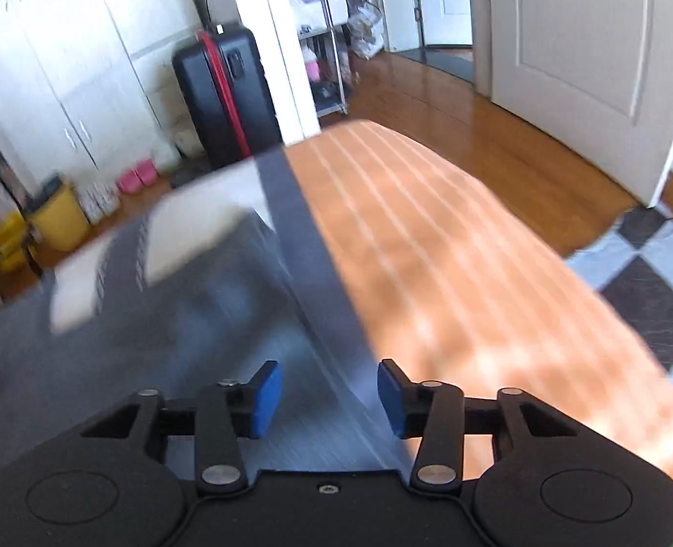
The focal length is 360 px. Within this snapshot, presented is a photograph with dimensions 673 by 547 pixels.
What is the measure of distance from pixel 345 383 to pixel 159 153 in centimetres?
151.3

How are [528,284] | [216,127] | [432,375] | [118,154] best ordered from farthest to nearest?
1. [118,154]
2. [216,127]
3. [528,284]
4. [432,375]

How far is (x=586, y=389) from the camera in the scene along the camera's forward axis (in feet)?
0.55

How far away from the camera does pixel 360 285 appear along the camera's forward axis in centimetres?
23.2

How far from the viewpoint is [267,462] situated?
0.16 m

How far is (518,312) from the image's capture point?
207mm

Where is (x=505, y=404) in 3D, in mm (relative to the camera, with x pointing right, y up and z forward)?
(42, -32, 80)

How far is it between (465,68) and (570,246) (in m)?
1.37

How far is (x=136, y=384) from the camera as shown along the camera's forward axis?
21.1 cm

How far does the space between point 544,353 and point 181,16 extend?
1708 mm

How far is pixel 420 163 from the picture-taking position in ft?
1.08

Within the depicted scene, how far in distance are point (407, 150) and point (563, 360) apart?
24.7 cm

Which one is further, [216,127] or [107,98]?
[107,98]

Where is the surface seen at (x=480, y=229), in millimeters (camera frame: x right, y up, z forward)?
(108, 33, 260)

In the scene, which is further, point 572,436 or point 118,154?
point 118,154

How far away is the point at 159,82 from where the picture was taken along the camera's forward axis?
4.272 ft

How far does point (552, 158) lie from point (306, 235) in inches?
45.25

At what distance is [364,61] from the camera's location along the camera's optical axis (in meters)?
1.96

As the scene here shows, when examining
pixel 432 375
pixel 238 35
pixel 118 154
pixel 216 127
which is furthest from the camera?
pixel 118 154

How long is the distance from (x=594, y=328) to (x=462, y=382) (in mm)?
111

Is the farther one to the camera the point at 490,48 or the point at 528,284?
the point at 490,48

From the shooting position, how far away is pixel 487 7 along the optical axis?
3.534 feet

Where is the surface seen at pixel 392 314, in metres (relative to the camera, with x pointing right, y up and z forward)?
(0.033, -0.024, 0.213)
